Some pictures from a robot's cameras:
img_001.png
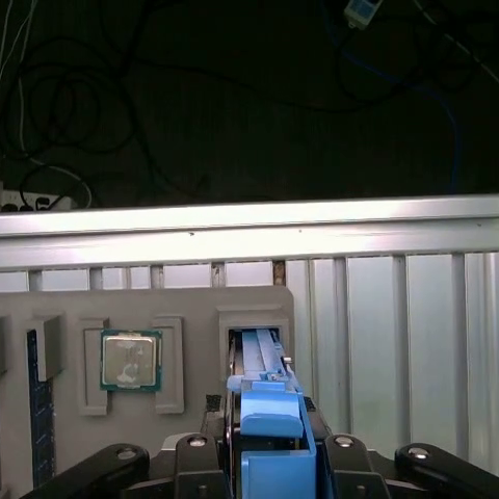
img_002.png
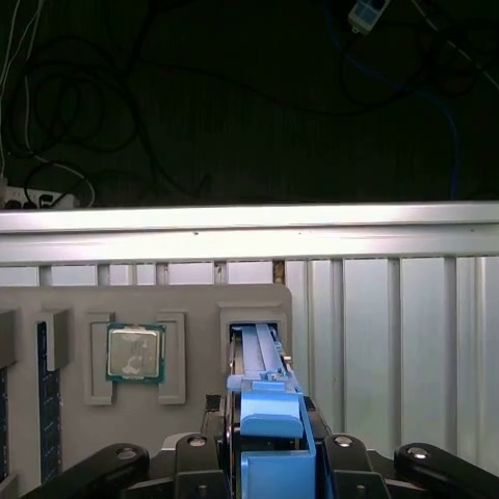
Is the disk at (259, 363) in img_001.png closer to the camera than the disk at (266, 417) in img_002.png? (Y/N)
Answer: N
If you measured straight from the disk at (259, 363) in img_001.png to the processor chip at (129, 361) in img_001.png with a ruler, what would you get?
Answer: 110 millimeters
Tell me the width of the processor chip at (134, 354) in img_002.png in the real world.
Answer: 36 millimeters
